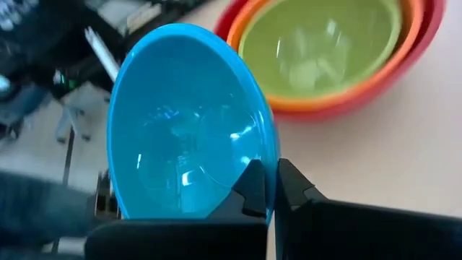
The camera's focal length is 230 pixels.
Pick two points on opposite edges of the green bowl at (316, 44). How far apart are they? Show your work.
Physical size ≈ 19.0 cm
Edge pixels: (239, 49), (393, 49)
Apparent size = 393 − 239 = 154 px
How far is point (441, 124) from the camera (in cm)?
27.0
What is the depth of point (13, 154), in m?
2.805
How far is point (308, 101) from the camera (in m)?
0.241
